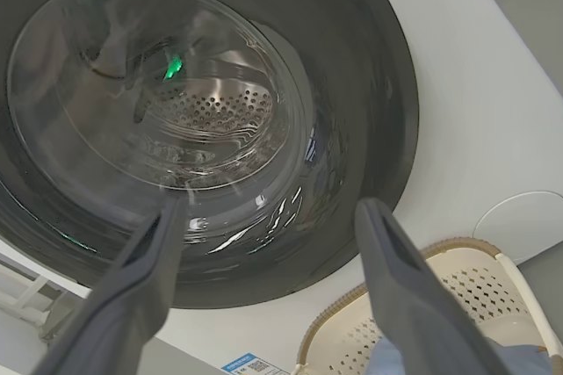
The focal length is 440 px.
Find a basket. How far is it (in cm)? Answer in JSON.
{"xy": [473, 268], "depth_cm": 47.4}
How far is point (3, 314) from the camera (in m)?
1.483
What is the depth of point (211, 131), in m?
0.482
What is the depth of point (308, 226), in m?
0.431
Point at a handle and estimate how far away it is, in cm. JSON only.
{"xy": [552, 340], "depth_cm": 32.6}
